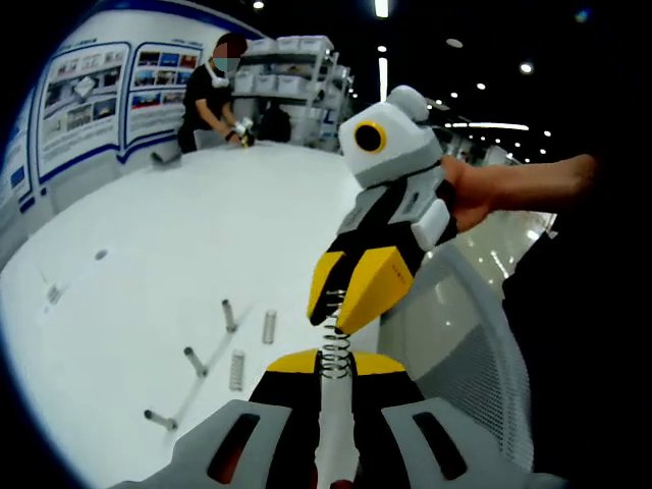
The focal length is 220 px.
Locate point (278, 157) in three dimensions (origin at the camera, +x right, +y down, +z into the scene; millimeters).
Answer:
(-301, -545, 1171)

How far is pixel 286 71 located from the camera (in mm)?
2657

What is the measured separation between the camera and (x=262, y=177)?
2.652 ft

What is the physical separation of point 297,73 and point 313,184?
10.659ft

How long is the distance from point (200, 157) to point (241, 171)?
414 millimetres

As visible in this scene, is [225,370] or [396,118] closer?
[396,118]

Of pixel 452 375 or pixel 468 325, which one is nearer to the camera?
pixel 452 375

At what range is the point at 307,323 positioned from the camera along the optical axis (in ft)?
1.013

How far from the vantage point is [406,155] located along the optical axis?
14.1 cm

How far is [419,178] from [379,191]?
3.7 cm

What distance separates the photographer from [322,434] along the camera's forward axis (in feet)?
0.580

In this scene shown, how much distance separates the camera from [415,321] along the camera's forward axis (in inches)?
12.54

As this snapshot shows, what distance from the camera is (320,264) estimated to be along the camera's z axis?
0.458 feet

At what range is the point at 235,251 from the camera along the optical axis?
1.340 ft

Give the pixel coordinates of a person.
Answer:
(209,92)

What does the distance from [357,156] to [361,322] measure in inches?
5.04

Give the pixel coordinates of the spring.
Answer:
(334, 346)

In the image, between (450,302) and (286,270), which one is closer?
(450,302)

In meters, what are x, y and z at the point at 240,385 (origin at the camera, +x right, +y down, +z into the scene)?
(-0.106, 0.162, 0.206)
